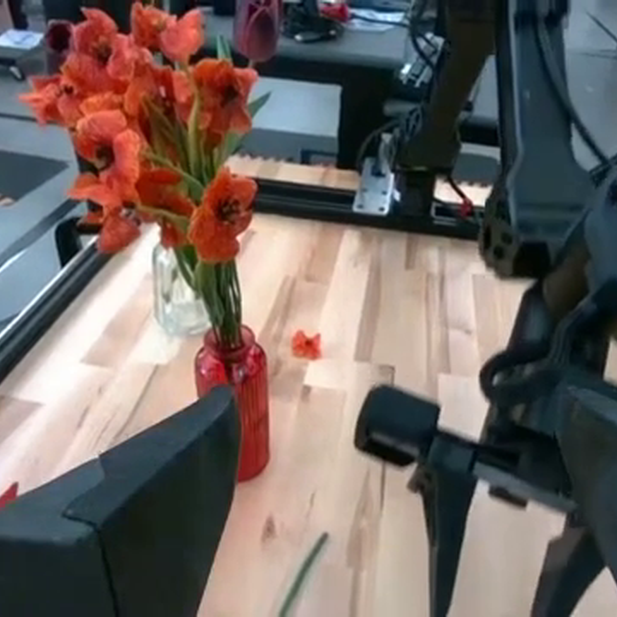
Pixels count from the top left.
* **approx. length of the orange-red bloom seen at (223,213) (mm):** 34
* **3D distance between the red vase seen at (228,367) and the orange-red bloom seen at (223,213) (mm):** 200
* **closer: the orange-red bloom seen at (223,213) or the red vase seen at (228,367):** orange-red bloom
